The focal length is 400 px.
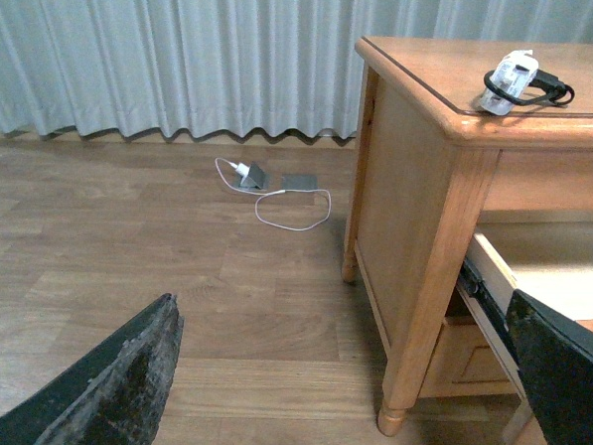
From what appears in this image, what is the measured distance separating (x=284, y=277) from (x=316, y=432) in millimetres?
385

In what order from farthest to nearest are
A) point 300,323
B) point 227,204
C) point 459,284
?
point 227,204 → point 300,323 → point 459,284

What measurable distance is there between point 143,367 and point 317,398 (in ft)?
2.115

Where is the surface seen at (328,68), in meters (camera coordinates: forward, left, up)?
(1.482, -0.119, 0.576)

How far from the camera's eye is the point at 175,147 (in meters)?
1.574

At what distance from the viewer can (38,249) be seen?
3.254 ft

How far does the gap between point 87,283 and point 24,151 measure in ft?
2.905

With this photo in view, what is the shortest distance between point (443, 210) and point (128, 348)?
335mm

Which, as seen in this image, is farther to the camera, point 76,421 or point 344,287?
point 344,287

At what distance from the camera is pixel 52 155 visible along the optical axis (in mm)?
1454

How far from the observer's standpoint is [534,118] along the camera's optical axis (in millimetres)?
310

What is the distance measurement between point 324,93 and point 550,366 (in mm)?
1550

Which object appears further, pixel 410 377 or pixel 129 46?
pixel 129 46

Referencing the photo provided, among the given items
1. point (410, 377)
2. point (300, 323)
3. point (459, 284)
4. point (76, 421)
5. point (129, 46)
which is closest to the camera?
point (76, 421)

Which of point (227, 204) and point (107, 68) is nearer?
point (227, 204)

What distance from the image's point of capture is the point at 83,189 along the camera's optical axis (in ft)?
4.115

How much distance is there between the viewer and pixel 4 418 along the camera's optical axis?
0.198 feet

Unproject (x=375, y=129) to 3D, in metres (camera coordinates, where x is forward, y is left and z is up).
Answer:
(0.644, -0.129, 0.151)

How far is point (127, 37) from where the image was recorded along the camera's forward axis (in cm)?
139.5

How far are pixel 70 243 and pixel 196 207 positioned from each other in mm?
346

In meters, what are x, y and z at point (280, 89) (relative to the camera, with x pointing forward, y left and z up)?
(1.528, 0.060, 0.509)

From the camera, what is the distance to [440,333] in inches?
18.27

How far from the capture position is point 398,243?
1.706ft
